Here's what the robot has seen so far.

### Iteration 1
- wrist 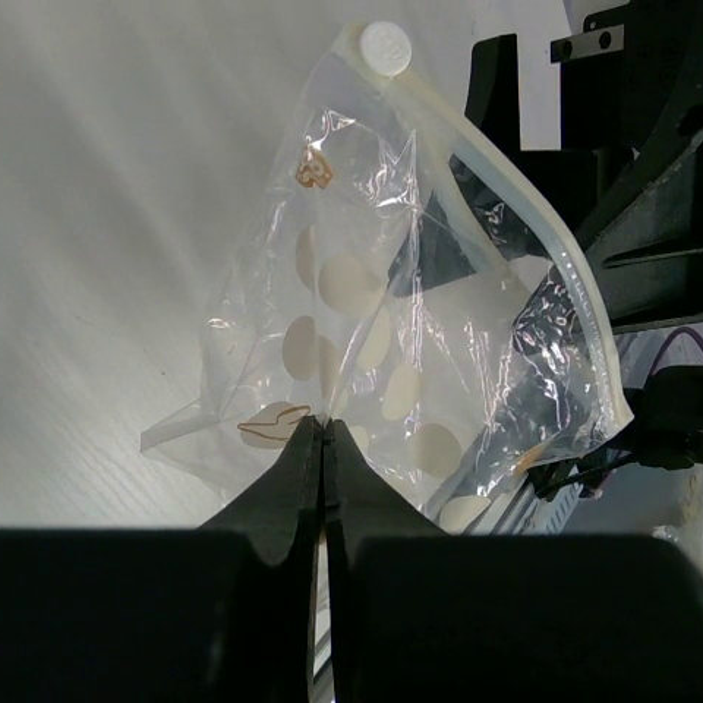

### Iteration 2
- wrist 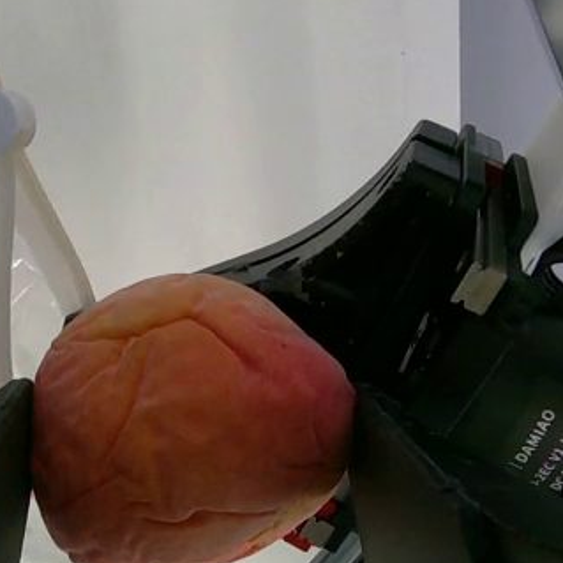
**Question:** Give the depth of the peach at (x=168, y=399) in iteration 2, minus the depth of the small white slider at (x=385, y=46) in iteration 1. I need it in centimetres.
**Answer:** -4.1

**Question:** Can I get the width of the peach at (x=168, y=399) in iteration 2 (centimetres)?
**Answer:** 6.2

